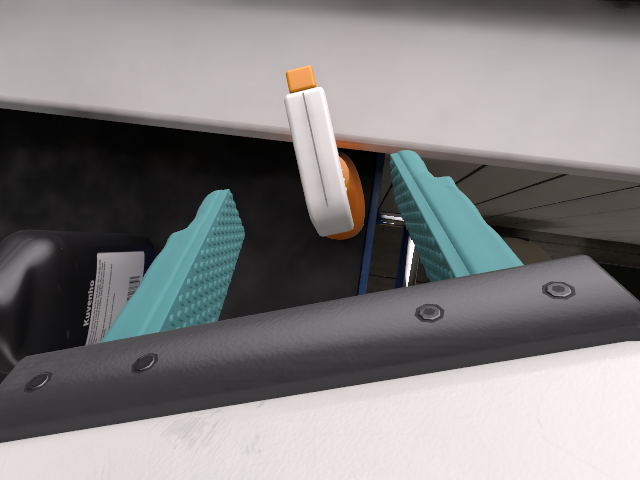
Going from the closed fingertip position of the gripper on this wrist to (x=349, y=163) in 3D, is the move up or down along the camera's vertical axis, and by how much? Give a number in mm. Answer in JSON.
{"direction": "up", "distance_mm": 47}

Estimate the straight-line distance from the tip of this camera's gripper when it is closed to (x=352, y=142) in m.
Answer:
0.159

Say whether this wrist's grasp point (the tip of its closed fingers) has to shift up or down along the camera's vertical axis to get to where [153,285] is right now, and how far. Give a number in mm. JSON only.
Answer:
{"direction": "down", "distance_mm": 33}

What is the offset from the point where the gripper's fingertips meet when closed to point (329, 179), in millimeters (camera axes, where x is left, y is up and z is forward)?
(-8, 15, 50)

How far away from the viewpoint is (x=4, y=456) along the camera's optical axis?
0.199ft

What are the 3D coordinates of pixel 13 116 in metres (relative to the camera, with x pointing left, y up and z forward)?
(0.369, 0.149, 0.496)

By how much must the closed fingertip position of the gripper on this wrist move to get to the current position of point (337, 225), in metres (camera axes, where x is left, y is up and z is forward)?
(-0.013, -0.011, 0.070)

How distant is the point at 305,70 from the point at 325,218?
3.38 inches

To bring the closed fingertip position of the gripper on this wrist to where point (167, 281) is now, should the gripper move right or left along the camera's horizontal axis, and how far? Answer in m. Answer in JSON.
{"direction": "left", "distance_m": 0.041}

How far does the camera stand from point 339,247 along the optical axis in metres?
0.456

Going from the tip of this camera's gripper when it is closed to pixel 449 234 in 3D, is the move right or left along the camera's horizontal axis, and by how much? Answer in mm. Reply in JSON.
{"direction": "right", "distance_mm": 37}

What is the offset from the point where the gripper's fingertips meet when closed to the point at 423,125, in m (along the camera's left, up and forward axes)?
(-0.083, 0.069, 0.136)

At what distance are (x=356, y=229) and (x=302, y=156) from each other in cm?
14.6

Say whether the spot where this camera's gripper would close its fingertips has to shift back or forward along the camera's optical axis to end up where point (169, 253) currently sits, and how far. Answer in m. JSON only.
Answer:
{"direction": "back", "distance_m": 0.049}

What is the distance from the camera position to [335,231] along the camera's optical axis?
10.43 inches

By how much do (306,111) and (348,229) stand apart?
78 millimetres

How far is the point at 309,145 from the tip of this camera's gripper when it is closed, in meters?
0.061

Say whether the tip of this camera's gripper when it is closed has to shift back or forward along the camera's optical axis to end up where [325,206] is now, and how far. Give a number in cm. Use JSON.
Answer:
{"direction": "forward", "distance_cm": 5.2}

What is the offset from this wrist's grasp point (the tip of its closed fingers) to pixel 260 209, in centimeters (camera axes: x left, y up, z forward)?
(6.5, 1.5, 28.1)

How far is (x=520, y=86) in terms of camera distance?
1.030 feet
